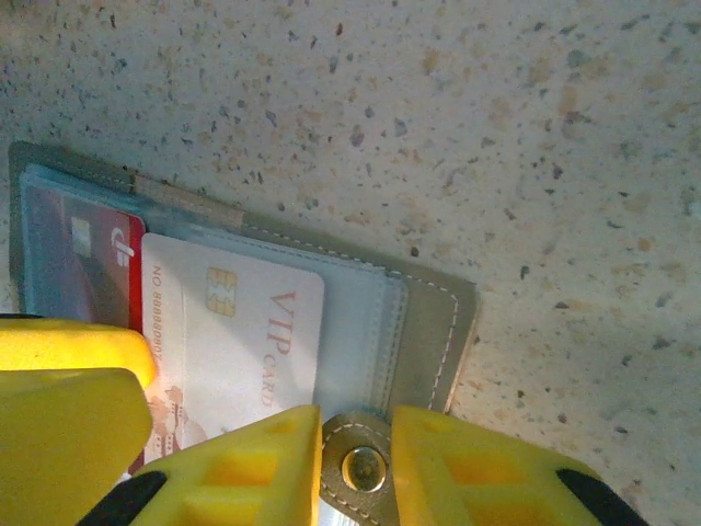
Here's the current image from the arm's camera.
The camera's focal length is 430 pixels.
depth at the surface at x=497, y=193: 3.2 inches
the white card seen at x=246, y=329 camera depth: 4.2 inches
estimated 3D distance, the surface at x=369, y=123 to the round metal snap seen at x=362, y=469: 3.0 inches
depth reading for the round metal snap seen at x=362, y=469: 3.7 inches
